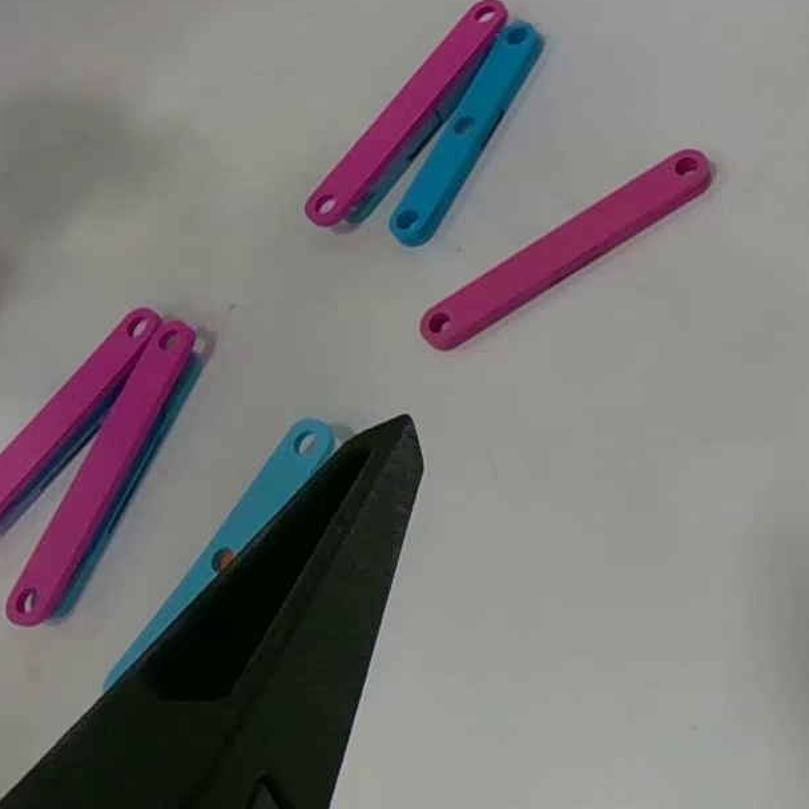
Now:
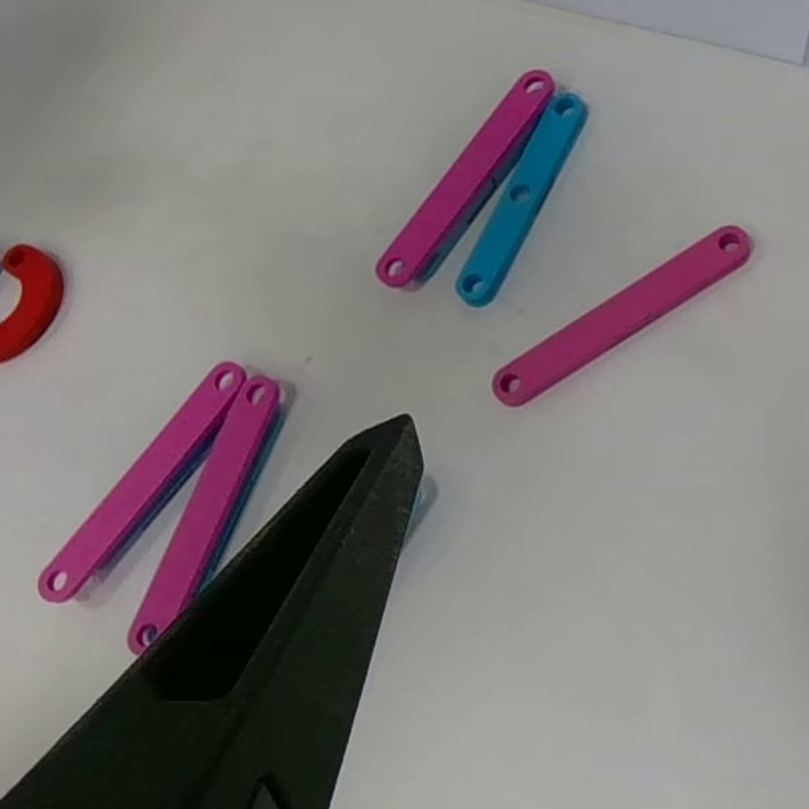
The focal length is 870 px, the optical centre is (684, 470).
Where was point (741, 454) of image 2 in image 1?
[692, 395]
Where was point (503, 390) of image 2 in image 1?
[433, 332]
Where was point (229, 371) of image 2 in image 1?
[143, 318]
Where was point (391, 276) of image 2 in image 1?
[322, 214]
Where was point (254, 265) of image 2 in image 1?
[185, 213]
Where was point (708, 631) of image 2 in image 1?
[645, 594]
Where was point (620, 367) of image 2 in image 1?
[562, 306]
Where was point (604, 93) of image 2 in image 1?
[561, 26]
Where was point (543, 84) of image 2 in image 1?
[496, 14]
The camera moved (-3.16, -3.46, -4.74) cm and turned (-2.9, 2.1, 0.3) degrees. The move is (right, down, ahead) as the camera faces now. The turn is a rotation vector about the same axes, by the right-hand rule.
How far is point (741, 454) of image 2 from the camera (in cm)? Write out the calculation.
In image 1: (692, 395)
Lens distortion: small
Without the rotation = (692, 395) rotated by (2.9, -2.1, -0.3) degrees = (660, 350)
Shift in y = 350 - 454 = -104 px
Pixels from centre = 350 - 470 = -120 px
Depth = (focal length * move down - pixels from centre * move ahead) / shift = (870 * (-3.46) - (-120) * (-4.74)) / (-104) = (-3010.2 - 568.8) / (-104) = -3579 / (-104) = 34.4 cm
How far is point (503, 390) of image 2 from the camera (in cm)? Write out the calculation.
In image 1: (433, 332)
Lens distortion: small
Without the rotation = (433, 332) rotated by (2.9, -2.1, -0.3) degrees = (395, 286)
Shift in x = 395 - 503 = -108 px
Pixels from centre = 395 - 684 = -289 px
Depth = (focal length * move right - pixels from centre * move ahead) / shift = (870 * (-3.16) - (-289) * (-4.74)) / (-108) = (-2749.2 - 1369.86) / (-108) = -4119.06 / (-108) = 38.1 cm
